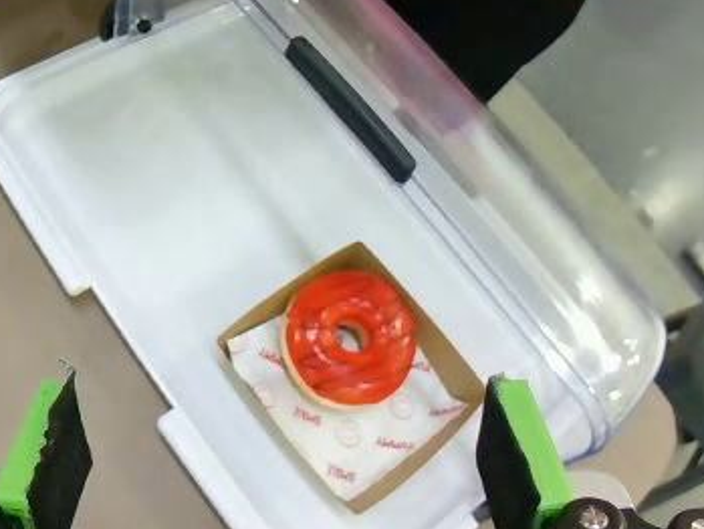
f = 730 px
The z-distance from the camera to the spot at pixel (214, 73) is 57 centimeters.
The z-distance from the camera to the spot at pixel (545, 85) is 205 centimeters.
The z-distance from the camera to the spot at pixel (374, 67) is 38 centimeters.
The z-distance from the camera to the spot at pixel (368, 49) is 39 centimeters.
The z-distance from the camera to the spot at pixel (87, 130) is 52 centimeters.
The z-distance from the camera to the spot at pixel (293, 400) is 48 centimeters.
